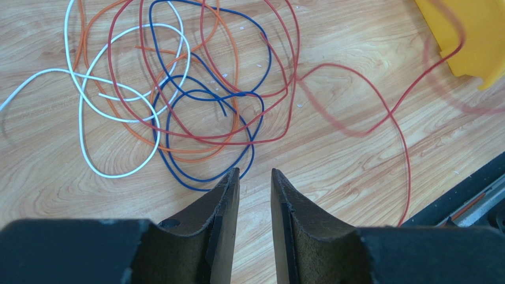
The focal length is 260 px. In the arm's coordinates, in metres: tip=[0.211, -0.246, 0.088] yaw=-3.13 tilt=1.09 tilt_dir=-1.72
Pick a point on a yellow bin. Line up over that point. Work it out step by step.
Yellow bin: at (477, 61)
Going straight down, the gripper lands at: (228, 182)
Error right in the picture ~ 0.281 m
Error up in the picture ~ 0.141 m
Picture right, in the arm's axes = (cos(yaw), sin(yaw)) = (cos(-3.13), sin(-3.13)) = (-1.000, -0.012)
Picture up, in the arm's axes = (-sin(yaw), cos(yaw)) = (0.012, -1.000)
Move = error right * picture right + error up * picture up = 0.281 * (-1.000, -0.012) + 0.141 * (0.012, -1.000) = (-0.279, -0.144) m
Goal = tip + move = (0.211, -0.246) + (-0.279, -0.144) = (-0.068, -0.390) m
Distance to move = sqrt((-0.279)**2 + (-0.144)**2) = 0.314 m
Lined up before the move (within 0.02 m)? 0.314 >= 0.02, so no
